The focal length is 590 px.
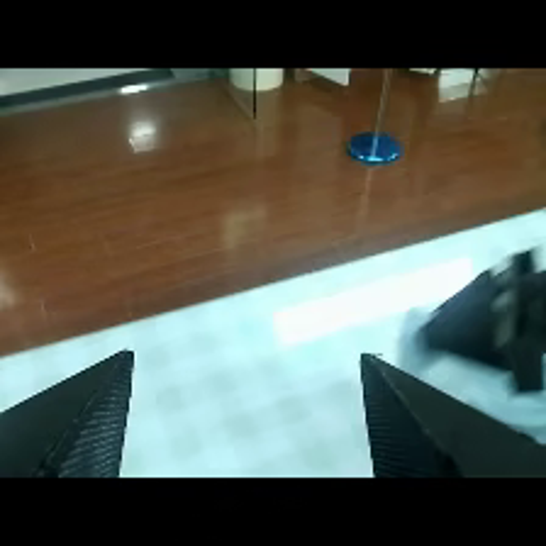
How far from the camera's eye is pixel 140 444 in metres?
0.767

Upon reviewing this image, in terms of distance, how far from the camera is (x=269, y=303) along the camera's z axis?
93.7 centimetres

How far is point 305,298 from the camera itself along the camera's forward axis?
94.5 cm

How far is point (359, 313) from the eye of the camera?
3.034ft

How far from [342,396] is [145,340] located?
304 millimetres

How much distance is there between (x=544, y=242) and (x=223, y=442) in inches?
26.71

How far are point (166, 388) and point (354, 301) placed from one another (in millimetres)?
330

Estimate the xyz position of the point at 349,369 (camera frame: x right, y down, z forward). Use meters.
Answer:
(0.138, 0.126, 0.851)

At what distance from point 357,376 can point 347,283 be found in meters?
0.183

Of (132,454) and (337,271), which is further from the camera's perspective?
(337,271)

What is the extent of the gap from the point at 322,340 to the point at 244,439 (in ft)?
0.667

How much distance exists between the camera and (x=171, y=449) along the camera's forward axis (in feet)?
2.501

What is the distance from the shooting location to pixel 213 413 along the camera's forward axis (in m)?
0.799

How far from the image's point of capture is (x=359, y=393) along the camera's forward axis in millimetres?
821

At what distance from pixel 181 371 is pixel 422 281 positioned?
425 mm

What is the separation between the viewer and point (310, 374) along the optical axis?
0.845 m

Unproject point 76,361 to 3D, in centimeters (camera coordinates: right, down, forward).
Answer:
(-26.0, 11.6, 85.7)

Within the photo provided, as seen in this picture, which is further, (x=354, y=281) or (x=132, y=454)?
(x=354, y=281)

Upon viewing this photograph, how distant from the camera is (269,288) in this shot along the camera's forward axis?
0.959m

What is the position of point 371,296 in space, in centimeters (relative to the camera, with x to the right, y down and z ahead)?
(19.0, 2.2, 94.9)
